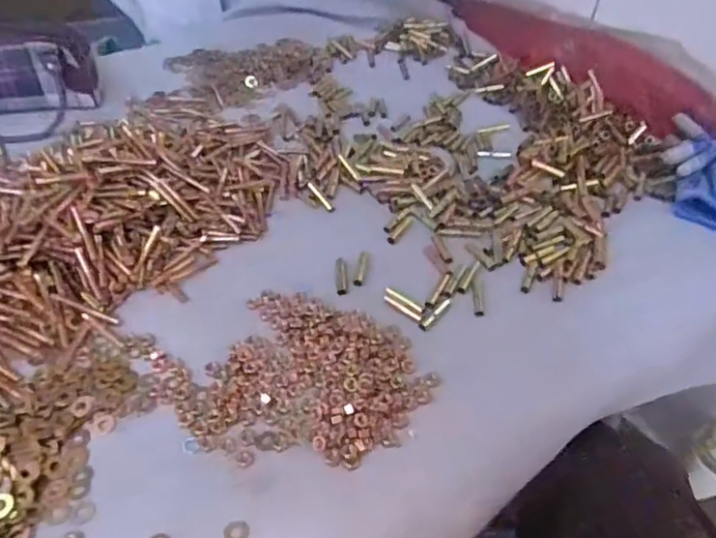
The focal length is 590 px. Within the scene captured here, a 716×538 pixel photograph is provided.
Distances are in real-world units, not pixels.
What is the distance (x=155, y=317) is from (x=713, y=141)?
66.3 centimetres

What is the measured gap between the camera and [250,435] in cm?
47.3

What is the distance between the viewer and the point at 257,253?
2.090 ft

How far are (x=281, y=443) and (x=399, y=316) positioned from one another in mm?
166

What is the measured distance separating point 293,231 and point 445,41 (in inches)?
23.03

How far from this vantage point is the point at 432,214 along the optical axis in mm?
676

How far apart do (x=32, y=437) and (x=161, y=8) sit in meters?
1.562

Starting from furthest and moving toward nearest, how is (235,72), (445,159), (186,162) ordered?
(235,72), (445,159), (186,162)

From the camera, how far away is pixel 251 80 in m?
0.934

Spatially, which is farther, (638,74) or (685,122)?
(638,74)

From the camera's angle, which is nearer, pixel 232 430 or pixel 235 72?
pixel 232 430

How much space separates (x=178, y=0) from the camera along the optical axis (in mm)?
1687

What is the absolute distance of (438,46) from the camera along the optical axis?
1.049 m

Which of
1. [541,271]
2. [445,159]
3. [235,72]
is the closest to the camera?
[541,271]

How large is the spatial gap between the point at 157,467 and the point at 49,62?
0.596 meters

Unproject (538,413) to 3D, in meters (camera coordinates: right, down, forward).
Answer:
(0.164, 0.131, 0.539)

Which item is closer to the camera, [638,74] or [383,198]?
[383,198]

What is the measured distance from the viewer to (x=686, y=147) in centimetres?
71.6

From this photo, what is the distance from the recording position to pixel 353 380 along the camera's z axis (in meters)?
0.509

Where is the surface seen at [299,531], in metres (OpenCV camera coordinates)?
(-0.042, 0.189, 0.429)

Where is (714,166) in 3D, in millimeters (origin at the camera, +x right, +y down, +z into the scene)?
(421, -120, 699)

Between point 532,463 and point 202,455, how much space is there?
0.280m

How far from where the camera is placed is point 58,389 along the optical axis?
0.503 meters
